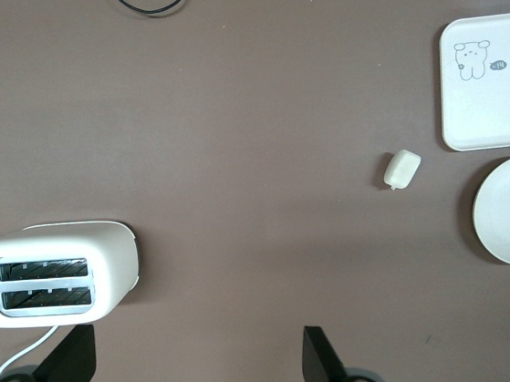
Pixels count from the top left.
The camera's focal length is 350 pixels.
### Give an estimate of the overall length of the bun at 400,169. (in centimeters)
Around 6.7 cm long.

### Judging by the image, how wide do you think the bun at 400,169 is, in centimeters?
I'd put it at 4.3 cm.

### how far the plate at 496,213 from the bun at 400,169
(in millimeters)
Approximately 211 mm.

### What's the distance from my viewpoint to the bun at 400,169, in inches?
I'd say 23.3 in.

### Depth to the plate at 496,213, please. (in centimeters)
Its depth is about 63.0 cm.

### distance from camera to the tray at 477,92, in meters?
Close to 0.612 m.

